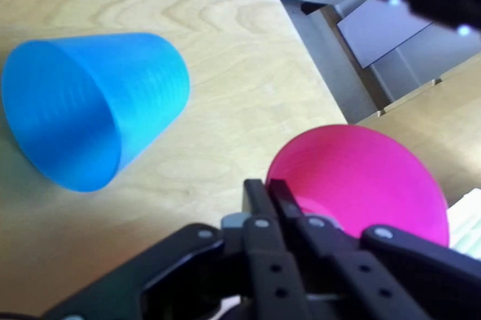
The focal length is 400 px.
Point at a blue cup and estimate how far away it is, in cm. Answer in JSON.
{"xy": [70, 127], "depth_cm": 21.5}
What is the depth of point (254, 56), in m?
0.381
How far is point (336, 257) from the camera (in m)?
0.101
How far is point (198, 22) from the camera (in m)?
0.355
